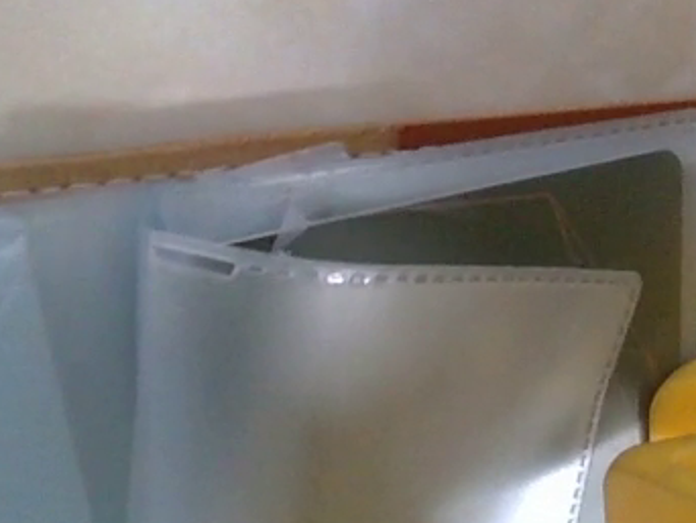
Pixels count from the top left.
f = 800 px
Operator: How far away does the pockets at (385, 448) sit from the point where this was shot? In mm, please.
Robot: 82 millimetres
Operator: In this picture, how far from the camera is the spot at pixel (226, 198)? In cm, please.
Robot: 7.9 centimetres
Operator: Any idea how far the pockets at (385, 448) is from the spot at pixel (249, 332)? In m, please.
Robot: 0.019 metres
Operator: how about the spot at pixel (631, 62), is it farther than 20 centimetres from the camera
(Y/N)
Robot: N
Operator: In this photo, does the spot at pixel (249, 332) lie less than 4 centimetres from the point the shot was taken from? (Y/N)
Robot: N
